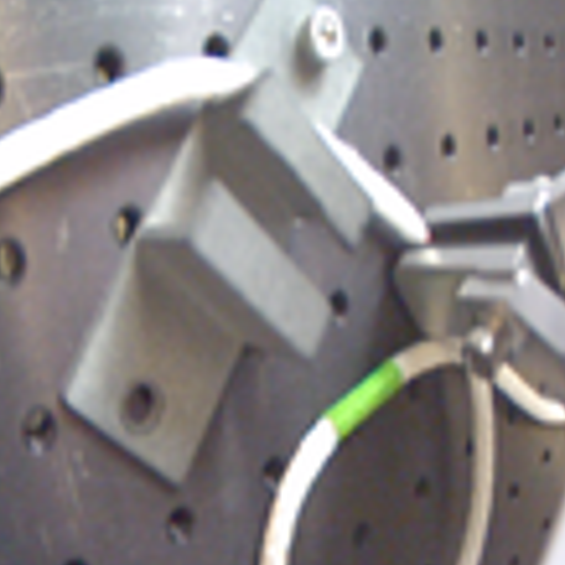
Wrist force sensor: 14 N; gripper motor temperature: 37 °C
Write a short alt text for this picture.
Close-up of cables routed through grey brackets on a perforated board.

Checking: how far is the spot at (266, 121) from my camera right now?
3.5 in.

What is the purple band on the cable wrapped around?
The band is green, around a pale cable.

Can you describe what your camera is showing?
Grey angled brackets sit on a dark panel full of holes, with pale cables running through and around them.

Distance from the spot at (277, 277) to the spot at (277, 137)?
0.7 in.

How far back is the spot at (484, 194) relative to the grey L-shaped fixture at (235, 251), as seen by the camera?
3.2 in.

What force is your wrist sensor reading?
My wrist force sensor reads 14 N.

